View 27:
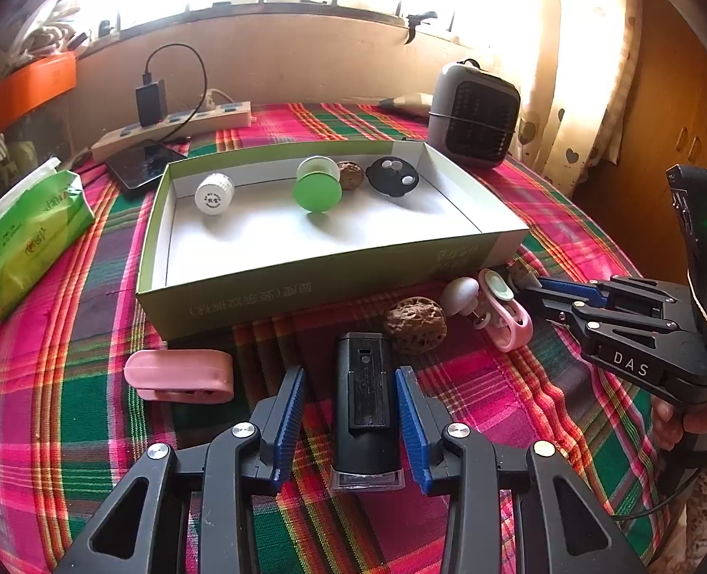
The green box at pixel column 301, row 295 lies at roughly 13.9cm from the camera.
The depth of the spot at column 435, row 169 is 26.0cm.
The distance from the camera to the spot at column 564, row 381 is 13.8cm.
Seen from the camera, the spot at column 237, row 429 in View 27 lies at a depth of 7.4cm.
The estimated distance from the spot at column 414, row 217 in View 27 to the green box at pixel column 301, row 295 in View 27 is 12.7cm.
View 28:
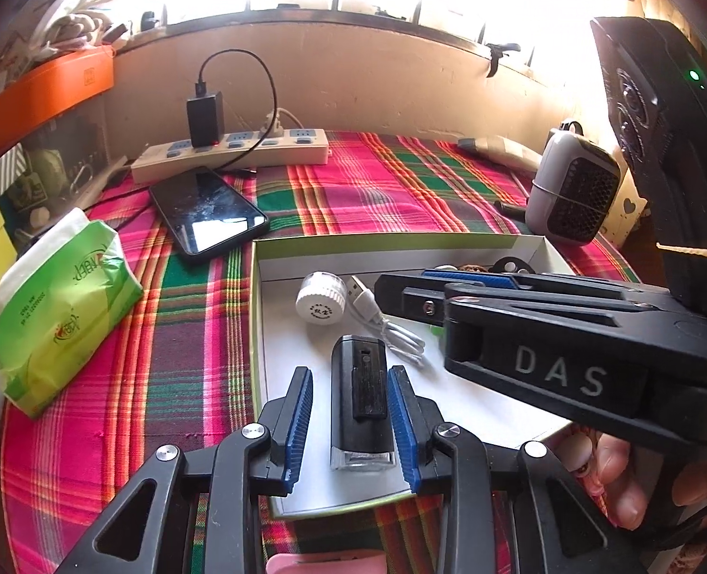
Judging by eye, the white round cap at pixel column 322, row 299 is 15.4cm from the camera.
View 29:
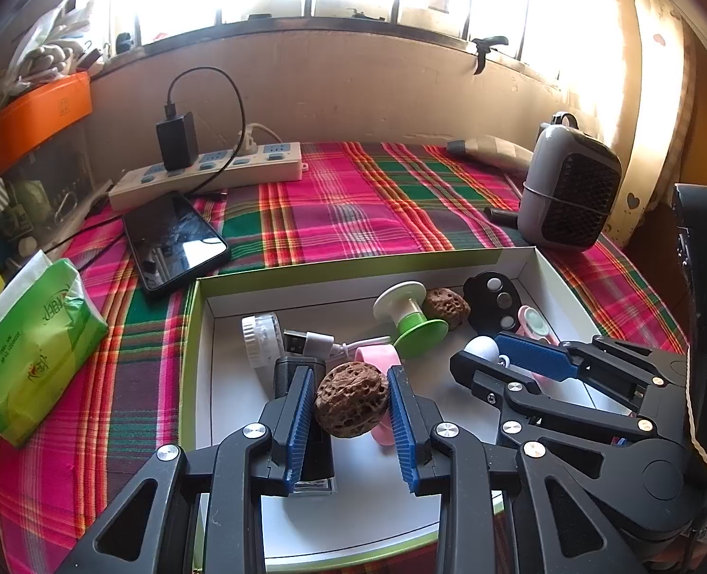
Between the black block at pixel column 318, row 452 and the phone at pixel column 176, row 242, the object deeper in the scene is the phone.
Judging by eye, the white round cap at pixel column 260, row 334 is 13.6cm from the camera.
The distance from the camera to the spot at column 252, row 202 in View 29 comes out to 27.2cm.
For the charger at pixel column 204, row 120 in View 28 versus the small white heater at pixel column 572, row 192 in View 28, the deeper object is the charger.
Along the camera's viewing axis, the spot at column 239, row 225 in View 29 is 24.6cm out.
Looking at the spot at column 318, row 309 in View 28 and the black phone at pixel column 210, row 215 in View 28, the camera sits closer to the spot at column 318, row 309 in View 28.
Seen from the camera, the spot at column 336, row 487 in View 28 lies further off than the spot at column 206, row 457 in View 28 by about 4.4cm.
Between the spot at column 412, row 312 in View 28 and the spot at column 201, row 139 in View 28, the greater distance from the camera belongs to the spot at column 201, row 139 in View 28.
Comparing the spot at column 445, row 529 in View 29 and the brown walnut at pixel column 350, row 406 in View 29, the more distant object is the brown walnut at pixel column 350, row 406 in View 29.
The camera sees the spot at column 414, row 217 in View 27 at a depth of 22.4cm.
